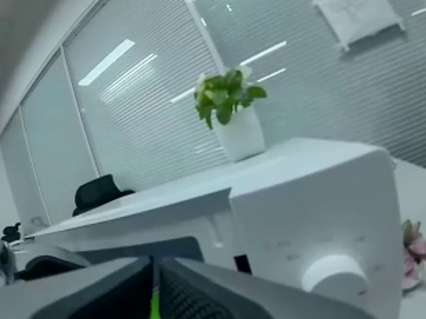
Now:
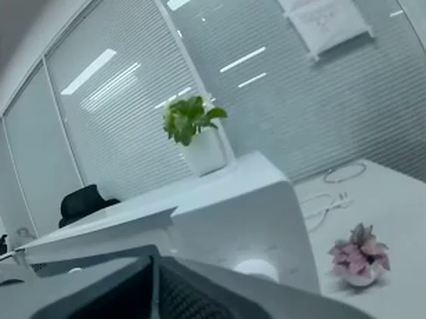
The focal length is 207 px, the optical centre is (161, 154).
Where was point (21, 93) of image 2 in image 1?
[38, 82]
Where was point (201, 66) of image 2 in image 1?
[225, 56]
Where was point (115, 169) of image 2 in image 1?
[132, 159]
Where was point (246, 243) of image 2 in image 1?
[328, 235]
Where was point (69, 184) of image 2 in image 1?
[85, 174]
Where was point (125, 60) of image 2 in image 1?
[145, 49]
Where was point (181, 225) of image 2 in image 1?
[238, 210]
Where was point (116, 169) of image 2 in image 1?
[133, 159]
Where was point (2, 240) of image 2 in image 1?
[15, 228]
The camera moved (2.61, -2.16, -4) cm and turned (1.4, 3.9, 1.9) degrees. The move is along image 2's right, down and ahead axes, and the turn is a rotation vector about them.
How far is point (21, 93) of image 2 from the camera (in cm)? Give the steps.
In image 1: (38, 82)
Lens distortion: too large to triangulate
Estimated depth: about 186.3 cm
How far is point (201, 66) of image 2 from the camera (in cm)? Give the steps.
In image 1: (225, 56)
Lens distortion: too large to triangulate
Estimated depth: about 101.2 cm
